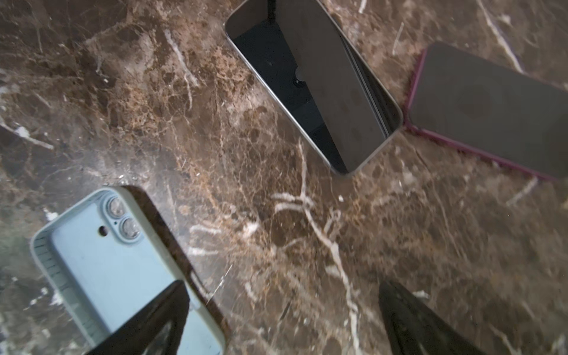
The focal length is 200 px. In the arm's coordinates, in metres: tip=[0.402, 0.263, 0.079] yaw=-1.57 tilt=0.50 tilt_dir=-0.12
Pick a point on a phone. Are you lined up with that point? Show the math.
Phone: at (287, 37)
Spot straight below the gripper: (276, 245)
Offset right in the image ~ 0.008 m
Offset up in the image ~ 0.152 m
Image right, in the arm's axes = (cos(yaw), sin(yaw)) = (cos(-1.57), sin(-1.57)) = (0.001, -1.000)
Image up, in the arm's axes = (-sin(yaw), cos(yaw)) = (1.000, 0.001)
Move = offset right * image right + offset up * image up = 0.008 * (0.001, -1.000) + 0.152 * (1.000, 0.001) = (0.152, -0.008) m
Target = tip + move = (0.402, 0.263) + (0.152, -0.008) = (0.554, 0.255) m
Distance to move = sqrt(0.152**2 + (-0.008)**2) = 0.152 m
Lined up (within 0.02 m)? 0.152 >= 0.02, so no
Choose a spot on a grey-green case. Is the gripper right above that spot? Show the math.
Grey-green case: at (109, 269)
Spot straight below the gripper: (276, 245)
Offset right in the image ~ -0.128 m
Offset up in the image ~ -0.014 m
Image right, in the arm's axes = (cos(yaw), sin(yaw)) = (cos(-1.57), sin(-1.57)) = (0.001, -1.000)
Image up, in the arm's axes = (-sin(yaw), cos(yaw)) = (1.000, 0.001)
Move = offset right * image right + offset up * image up = -0.128 * (0.001, -1.000) + (-0.014) * (1.000, 0.001) = (-0.014, 0.128) m
Target = tip + move = (0.402, 0.263) + (-0.014, 0.128) = (0.388, 0.391) m
Distance to move = sqrt((-0.014)**2 + 0.128**2) = 0.129 m
Lined up (within 0.02 m)? 0.129 >= 0.02, so no
